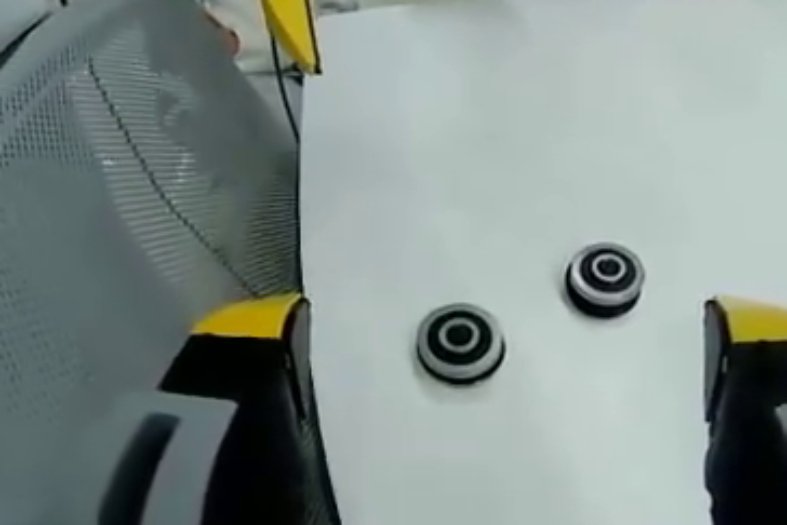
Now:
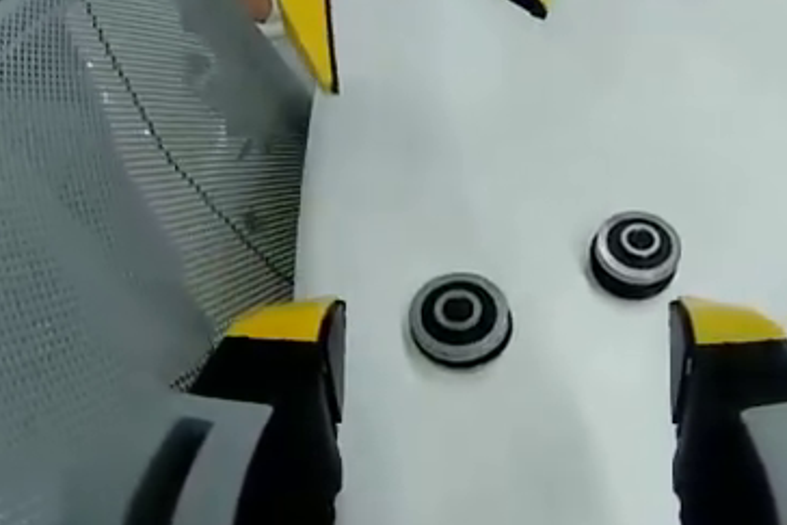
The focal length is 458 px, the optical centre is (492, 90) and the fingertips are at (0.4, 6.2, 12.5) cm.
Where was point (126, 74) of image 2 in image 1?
[131, 134]
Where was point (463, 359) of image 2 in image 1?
[464, 377]
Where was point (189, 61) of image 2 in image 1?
[187, 119]
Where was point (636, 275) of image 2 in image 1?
[607, 298]
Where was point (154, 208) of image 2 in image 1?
[168, 261]
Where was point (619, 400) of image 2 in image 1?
[600, 413]
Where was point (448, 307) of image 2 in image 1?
[451, 333]
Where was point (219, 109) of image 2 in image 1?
[217, 163]
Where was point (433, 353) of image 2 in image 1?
[438, 371]
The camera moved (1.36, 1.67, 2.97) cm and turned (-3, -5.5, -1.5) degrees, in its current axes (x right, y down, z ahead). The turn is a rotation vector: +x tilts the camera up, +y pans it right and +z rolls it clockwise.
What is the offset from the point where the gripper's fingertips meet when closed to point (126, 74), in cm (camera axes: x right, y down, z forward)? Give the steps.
Same point in image 1: (131, 134)
Lens distortion: too large to triangulate
Depth ~ 18.7 cm
Right of the camera ~ -19.6 cm
Down from the camera ~ -0.9 cm
From the fingertips = (right, down, depth) - fingertips = (-19.6, -0.9, 18.7) - (0.4, 6.2, 12.5) = (-20.0, -7.1, 6.2) cm
Between the fingers? no
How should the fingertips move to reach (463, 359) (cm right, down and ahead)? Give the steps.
Same point in image 1: (464, 377)
Lens distortion: significant, but it mostly cancels in the depth
Without the rotation = (464, 377) rotated by (3, 5.5, 1.5) degrees = (501, 344)
Parallax in x = 501 - 463 = 38 px
Pixels from centre = 501 - 492 = 9 px
Depth = (focal length * move right - pixels from centre * move ahead) / parallax = (458 * 1.36 - 9 * 2.97) / 38 = (622.88 - 26.73) / 38 = 596.15 / 38 = 15.7 cm
Right of the camera ~ -1.1 cm
Down from the camera ~ 10.6 cm
From the fingertips = (right, down, depth) - fingertips = (-1.1, 10.6, 15.7) - (0.4, 6.2, 12.5) = (-1.5, 4.4, 3.2) cm
Between the fingers? no
